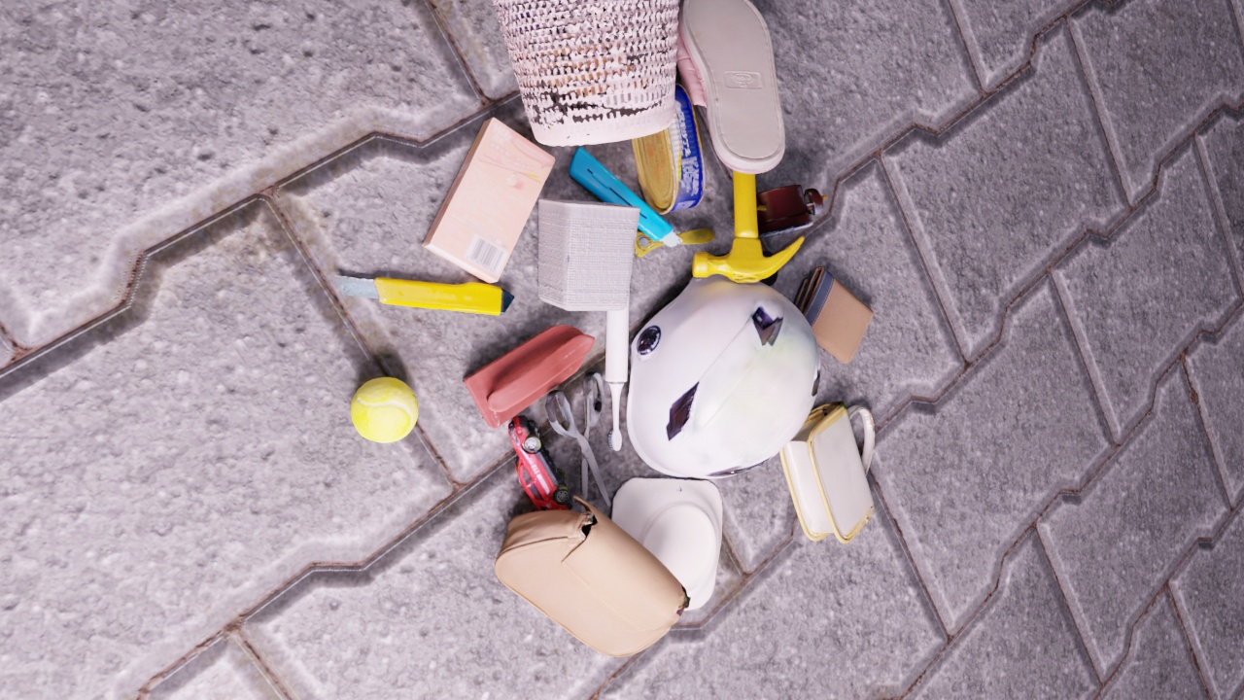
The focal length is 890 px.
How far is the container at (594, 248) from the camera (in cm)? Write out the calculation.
Edge pixels: (588, 202), (588, 311)
True size across the line of sight ≈ 11.9 cm
Size in pixels = 311 − 202 = 109 px
Distance = focal length × true size ÷ size in pixels = 890 × 11.9 ÷ 109 = 97.2 cm
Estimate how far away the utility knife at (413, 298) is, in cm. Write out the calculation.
Edge pixels: (336, 285), (512, 301)
True size across the line of sight ≈ 18.4 cm
Size in pixels = √((512 − 336)² + (301 − 285)²) = 177 px
Distance = focal length × true size ÷ size in pixels = 890 × 18.4 ÷ 177 = 92.5 cm
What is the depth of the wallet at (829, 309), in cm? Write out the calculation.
Edge pixels: (800, 287), (860, 342)
True size across the line of sight ≈ 11.0 cm
Size in pixels = √((860 − 800)² + (342 − 287)²) = 81 px
Distance = focal length × true size ÷ size in pixels = 890 × 11.0 ÷ 81 = 120.9 cm
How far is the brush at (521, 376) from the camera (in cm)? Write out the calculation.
Edge pixels: (477, 406), (592, 336)
True size across the line of sight ≈ 14.6 cm
Size in pixels = √((592 − 477)² + (406 − 336)²) = 135 px
Distance = focal length × true size ÷ size in pixels = 890 × 14.6 ÷ 135 = 96.3 cm
